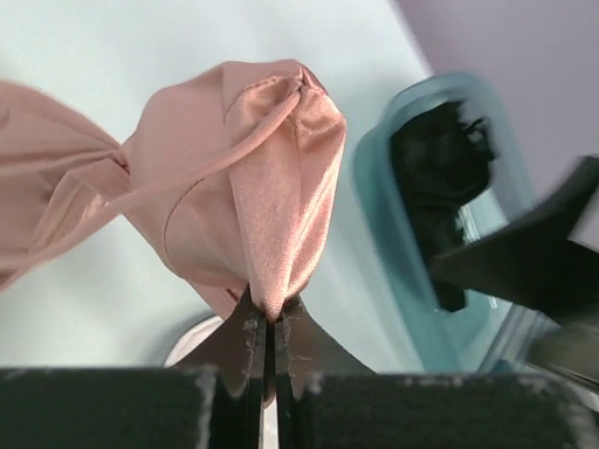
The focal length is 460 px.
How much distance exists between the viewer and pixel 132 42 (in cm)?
37.1

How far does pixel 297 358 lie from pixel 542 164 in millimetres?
677

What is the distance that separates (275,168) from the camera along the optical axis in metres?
0.120

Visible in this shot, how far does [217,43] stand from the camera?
423 mm

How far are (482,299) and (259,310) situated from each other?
57.4 cm

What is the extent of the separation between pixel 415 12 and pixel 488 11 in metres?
0.095

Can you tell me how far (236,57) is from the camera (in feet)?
1.424

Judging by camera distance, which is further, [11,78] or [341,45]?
[341,45]

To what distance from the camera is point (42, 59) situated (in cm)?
32.5

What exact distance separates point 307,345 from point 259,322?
0.061 feet

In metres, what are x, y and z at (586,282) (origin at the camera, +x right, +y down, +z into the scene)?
(0.166, 0.034, 0.271)

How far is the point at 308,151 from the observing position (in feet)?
0.413

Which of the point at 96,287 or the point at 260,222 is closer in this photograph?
the point at 260,222

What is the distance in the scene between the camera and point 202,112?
0.459ft

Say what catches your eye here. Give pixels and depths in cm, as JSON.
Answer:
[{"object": "salmon-pink satin bra", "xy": [250, 174], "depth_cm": 11.9}]

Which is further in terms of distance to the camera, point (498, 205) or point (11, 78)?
point (498, 205)

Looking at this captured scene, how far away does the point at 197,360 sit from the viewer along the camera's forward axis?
0.082m

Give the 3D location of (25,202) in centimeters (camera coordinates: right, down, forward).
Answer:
(-17.3, -1.4, 27.8)
